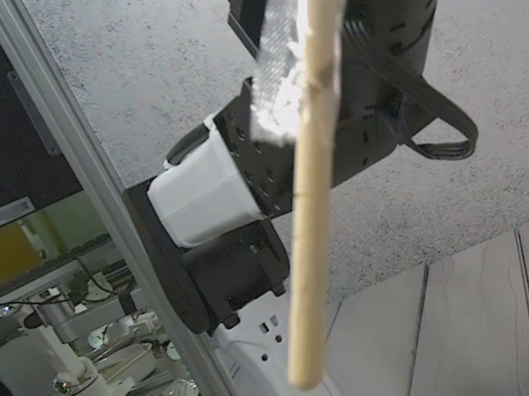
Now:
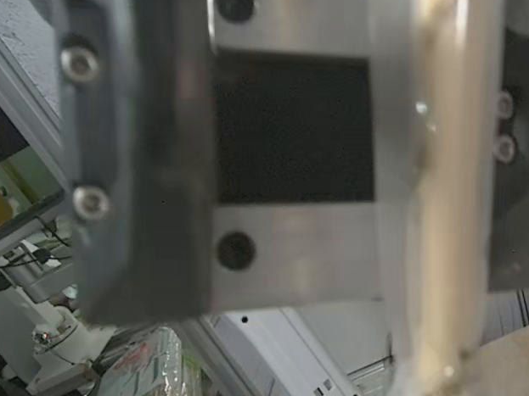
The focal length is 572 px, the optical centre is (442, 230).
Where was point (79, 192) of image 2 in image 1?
moved
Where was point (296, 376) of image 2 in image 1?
out of view
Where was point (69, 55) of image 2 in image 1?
moved
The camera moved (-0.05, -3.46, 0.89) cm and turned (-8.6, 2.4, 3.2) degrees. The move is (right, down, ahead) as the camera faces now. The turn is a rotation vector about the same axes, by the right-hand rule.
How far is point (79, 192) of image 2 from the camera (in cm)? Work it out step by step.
Match in image 1: it moved, so can't triangulate
Depth ≈ 10.5 cm
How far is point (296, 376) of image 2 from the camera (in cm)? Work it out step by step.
Match in image 1: out of view, so can't triangulate
Depth ≈ 46.7 cm
